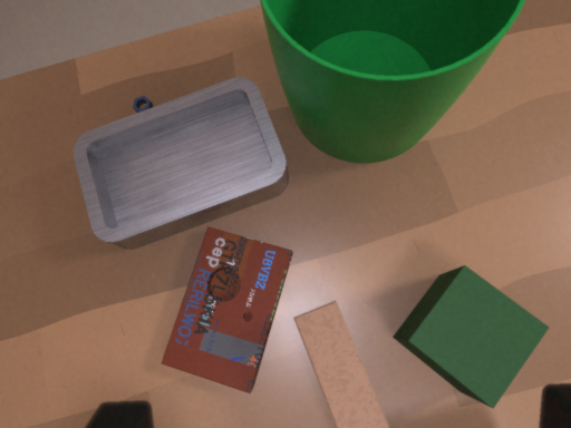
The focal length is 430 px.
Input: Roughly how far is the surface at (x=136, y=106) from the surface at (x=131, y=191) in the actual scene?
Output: about 5 cm
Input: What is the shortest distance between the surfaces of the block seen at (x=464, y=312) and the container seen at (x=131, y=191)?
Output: about 9 cm
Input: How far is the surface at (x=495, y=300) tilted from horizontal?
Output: about 0°
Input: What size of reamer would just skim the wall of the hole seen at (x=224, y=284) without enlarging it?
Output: about 2 cm
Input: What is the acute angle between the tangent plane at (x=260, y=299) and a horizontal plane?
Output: about 0°
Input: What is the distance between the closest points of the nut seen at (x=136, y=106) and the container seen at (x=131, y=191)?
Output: about 1 cm
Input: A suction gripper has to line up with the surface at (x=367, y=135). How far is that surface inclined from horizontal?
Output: about 86°
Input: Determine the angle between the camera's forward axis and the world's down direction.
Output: about 14°
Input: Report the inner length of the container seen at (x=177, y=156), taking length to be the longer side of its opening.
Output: about 9 cm
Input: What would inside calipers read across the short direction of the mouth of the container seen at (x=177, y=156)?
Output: about 5 cm
